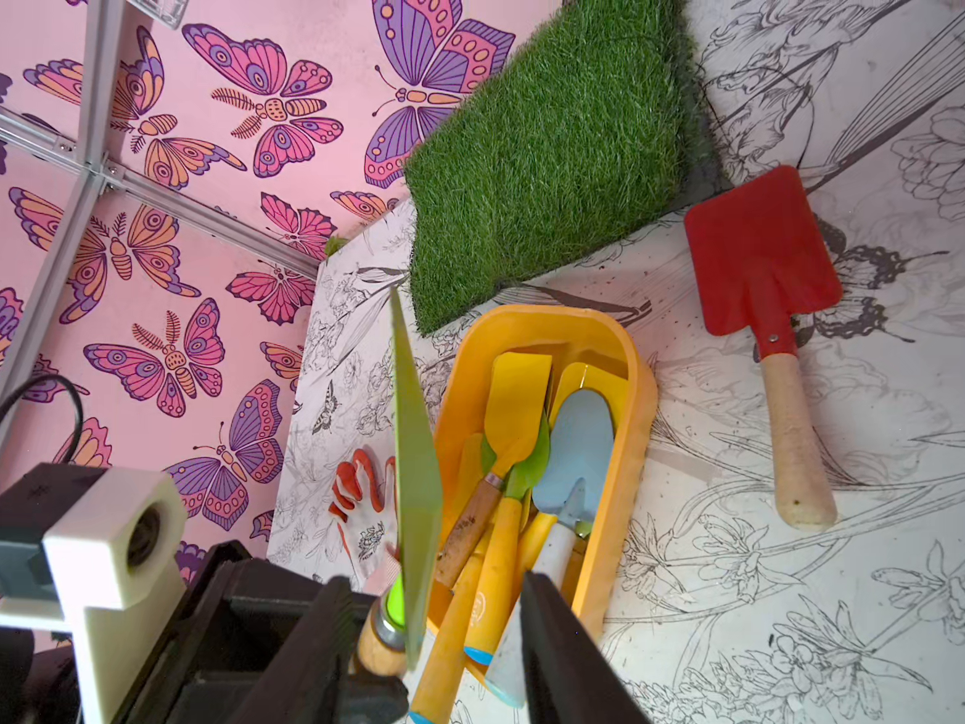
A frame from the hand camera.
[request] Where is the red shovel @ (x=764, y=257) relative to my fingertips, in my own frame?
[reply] 8.1 in to the right; 1.0 in up; 7.9 in forward
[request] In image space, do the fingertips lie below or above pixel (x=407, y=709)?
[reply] above
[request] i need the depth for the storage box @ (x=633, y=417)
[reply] 9.8 in
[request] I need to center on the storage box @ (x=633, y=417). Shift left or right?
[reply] right
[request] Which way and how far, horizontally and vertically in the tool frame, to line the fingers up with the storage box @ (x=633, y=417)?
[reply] 4.6 in to the right; 2.0 in down
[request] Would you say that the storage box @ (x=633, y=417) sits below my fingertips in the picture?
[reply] no
